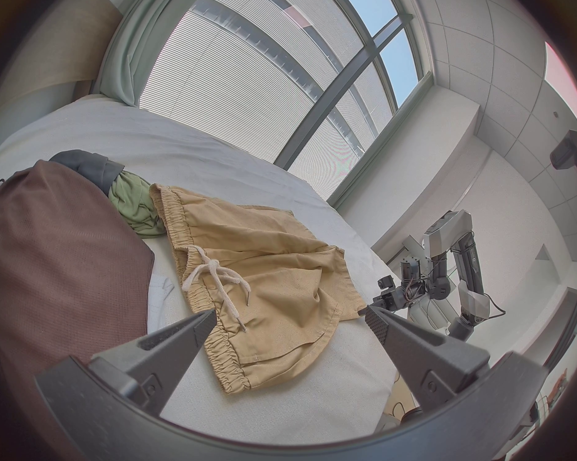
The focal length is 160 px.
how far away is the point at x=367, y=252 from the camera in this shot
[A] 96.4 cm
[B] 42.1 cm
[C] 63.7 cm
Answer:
A
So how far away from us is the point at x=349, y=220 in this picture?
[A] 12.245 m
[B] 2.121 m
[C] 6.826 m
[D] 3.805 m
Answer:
B
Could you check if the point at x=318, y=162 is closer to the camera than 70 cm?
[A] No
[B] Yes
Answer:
A
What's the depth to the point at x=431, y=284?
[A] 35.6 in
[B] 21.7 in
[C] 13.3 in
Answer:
C
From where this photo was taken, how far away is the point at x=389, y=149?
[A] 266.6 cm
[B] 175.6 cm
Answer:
B
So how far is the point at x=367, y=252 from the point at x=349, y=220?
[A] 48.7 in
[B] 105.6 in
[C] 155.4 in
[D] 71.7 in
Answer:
A
